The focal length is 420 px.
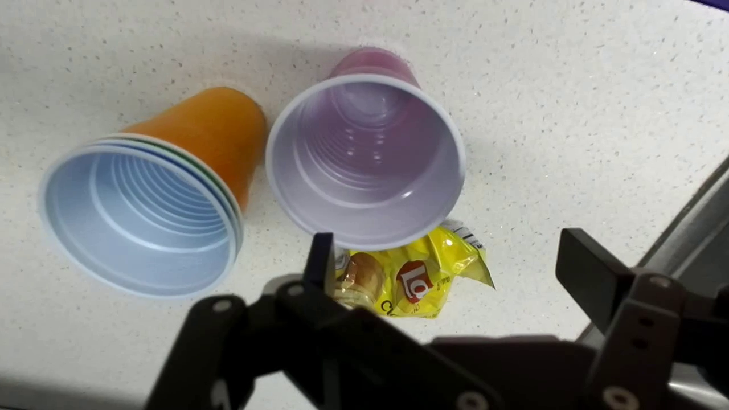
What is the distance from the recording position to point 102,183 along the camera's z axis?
22.9cm

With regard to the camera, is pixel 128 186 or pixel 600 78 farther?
pixel 600 78

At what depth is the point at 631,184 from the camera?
31.1 centimetres

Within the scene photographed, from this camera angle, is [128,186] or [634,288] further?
[128,186]

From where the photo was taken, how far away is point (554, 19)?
0.25 m

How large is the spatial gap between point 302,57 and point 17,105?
8.52 inches

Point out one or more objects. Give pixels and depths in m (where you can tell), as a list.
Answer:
- magenta cup (365,154)
- crumpled yellow snack bag (418,279): 0.305 m

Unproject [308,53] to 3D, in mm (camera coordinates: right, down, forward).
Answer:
(-38, -100, 275)

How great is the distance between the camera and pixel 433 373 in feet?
0.25

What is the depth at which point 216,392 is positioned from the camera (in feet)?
0.27

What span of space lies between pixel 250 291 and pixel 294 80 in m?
0.21

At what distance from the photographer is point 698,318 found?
4.34 inches

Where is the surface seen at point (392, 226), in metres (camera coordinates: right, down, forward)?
(0.013, 0.011, 0.219)

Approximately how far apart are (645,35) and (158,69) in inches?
12.41

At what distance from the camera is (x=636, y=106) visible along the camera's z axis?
0.918 ft

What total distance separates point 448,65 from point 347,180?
0.10m

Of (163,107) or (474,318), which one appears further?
(474,318)

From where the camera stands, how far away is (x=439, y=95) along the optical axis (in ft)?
0.93
